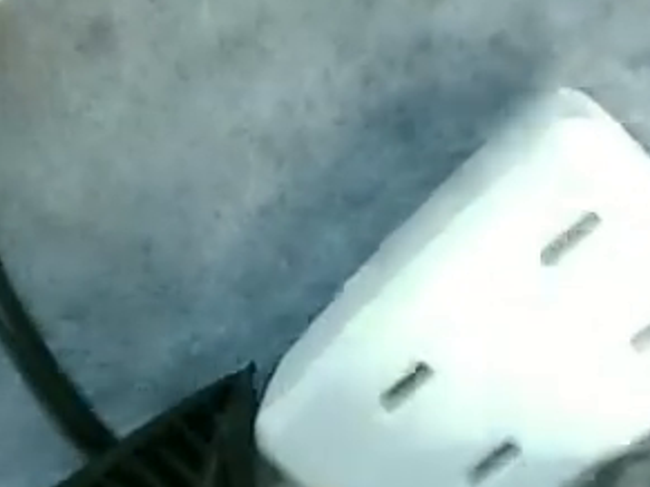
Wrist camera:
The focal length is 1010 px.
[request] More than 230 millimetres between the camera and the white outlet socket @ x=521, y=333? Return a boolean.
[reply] False
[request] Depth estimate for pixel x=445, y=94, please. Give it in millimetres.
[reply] Approximately 102 millimetres.
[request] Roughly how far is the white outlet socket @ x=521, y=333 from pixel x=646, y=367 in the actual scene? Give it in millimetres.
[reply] Approximately 12 millimetres.
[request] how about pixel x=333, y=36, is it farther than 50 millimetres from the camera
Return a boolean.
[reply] True
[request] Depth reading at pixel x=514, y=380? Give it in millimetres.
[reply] Approximately 98 millimetres.
